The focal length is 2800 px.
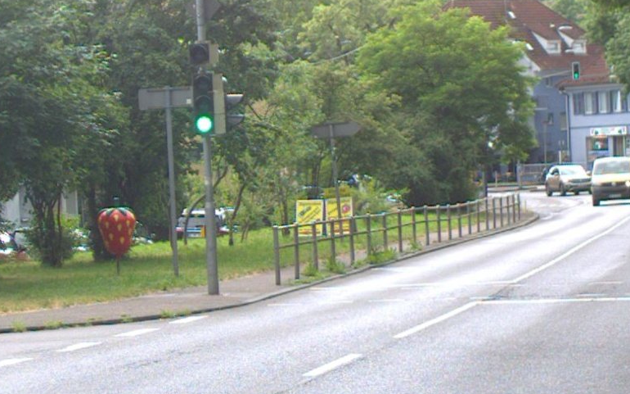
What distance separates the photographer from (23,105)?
43.3m

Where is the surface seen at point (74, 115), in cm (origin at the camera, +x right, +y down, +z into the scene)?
(-385, -131, 4492)

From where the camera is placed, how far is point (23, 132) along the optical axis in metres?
43.2

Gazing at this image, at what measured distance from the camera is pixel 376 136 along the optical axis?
71.9 m

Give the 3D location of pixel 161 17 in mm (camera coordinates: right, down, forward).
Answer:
(-2992, -3481, 54747)

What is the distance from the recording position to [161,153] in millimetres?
53981

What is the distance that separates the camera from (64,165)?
152 ft

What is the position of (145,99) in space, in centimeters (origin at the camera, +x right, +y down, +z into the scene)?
(-326, -186, 5374)

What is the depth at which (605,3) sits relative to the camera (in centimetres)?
4462

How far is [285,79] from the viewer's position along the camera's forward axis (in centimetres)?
5658

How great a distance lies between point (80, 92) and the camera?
44357 mm

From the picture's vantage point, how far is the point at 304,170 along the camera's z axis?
6789 cm
